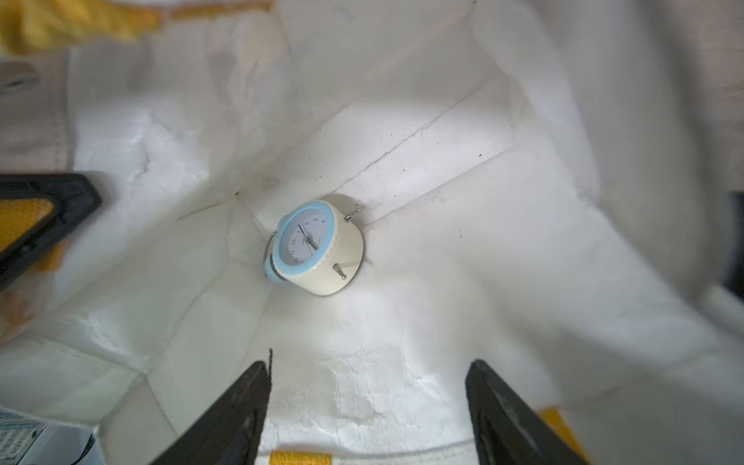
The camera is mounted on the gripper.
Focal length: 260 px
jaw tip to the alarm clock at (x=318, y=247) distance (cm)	15.8
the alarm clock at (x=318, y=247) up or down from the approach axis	down
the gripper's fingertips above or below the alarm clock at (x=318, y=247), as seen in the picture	below
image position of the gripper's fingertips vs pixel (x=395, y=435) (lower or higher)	higher
